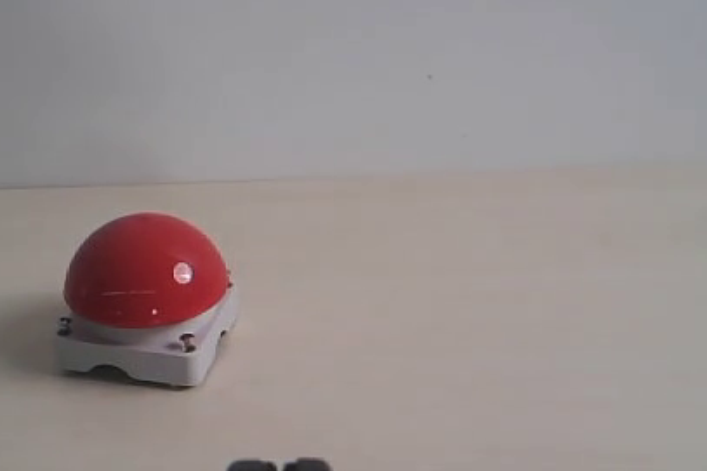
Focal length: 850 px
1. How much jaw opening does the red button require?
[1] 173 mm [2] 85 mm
2
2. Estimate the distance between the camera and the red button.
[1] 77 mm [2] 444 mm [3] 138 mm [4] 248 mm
2
